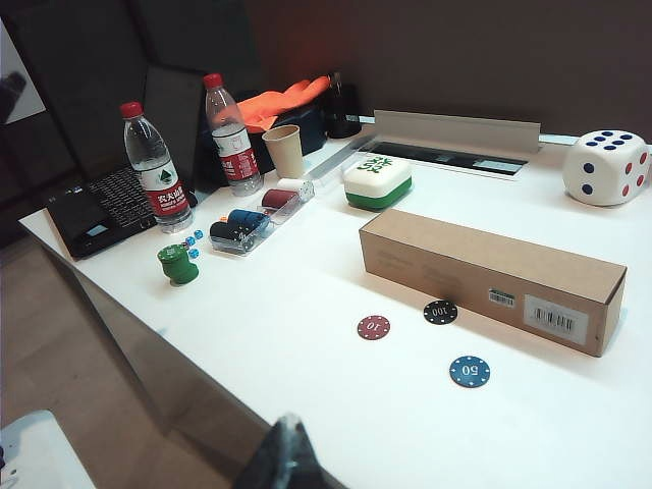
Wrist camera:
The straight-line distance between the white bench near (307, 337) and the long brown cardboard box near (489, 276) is 21.8 centimeters.
